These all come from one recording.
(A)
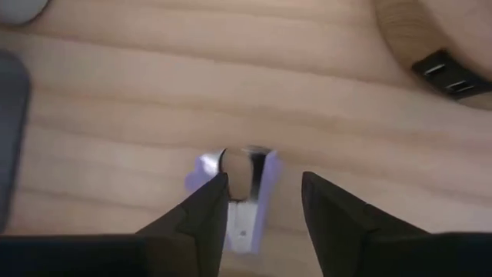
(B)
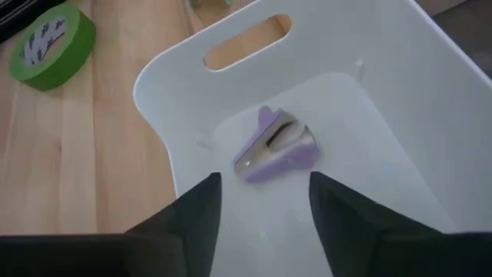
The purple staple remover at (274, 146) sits 6 cm from the gripper's fingertips.
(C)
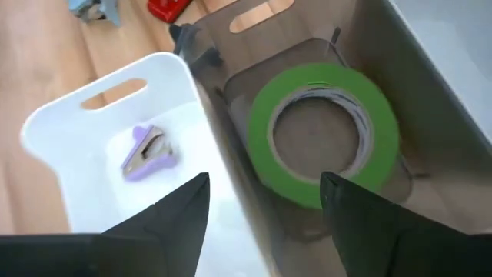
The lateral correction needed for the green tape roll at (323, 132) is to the right.
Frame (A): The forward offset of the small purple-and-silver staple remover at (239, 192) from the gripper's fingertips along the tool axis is 2 cm.
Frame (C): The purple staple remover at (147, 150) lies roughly 16 cm from the fingertips.
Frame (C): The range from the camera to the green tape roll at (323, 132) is 23 cm.
